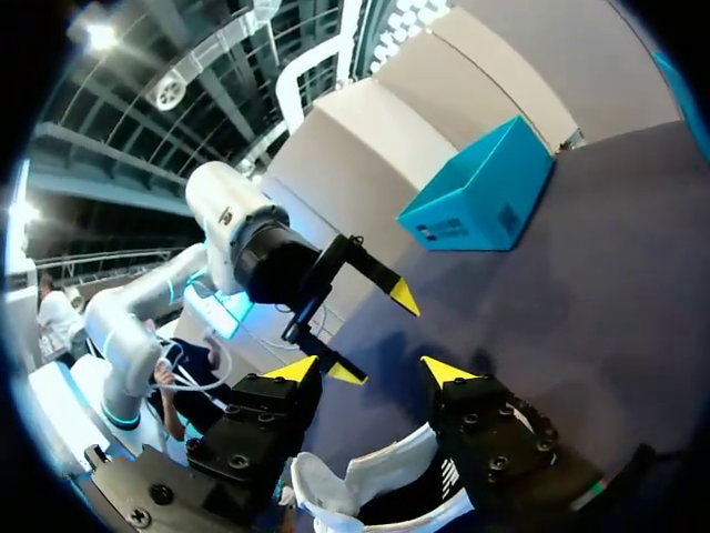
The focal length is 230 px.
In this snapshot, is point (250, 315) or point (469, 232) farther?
point (250, 315)

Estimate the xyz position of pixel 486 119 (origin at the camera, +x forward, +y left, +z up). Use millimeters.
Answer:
(1584, -1049, 1391)

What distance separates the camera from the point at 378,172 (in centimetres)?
161.0

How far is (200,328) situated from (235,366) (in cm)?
53.3

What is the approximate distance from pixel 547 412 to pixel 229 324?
6.735 ft

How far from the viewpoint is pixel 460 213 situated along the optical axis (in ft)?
1.296

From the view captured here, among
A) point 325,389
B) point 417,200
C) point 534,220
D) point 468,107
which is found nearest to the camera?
point 534,220

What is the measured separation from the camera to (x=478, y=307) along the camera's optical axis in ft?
1.132

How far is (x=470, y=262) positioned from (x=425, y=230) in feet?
0.555

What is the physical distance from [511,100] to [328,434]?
2.553m

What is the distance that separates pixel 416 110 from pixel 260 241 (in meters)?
2.222

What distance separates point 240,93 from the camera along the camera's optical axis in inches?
133.83

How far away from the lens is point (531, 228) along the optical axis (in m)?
0.341

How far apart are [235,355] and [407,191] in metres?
2.084

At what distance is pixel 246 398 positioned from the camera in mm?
69

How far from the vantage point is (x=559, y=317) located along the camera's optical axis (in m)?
0.199

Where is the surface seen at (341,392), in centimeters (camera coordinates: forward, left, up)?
(51.0, 7.1, -28.8)

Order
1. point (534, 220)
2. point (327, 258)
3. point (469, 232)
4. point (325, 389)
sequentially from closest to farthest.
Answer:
point (327, 258) → point (534, 220) → point (469, 232) → point (325, 389)

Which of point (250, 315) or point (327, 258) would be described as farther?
point (250, 315)

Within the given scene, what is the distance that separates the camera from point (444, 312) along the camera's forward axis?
0.417 m

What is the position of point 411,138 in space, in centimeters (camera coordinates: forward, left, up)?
(167.1, -33.3, 110.7)

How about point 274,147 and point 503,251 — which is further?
point 274,147

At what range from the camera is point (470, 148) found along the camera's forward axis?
569mm
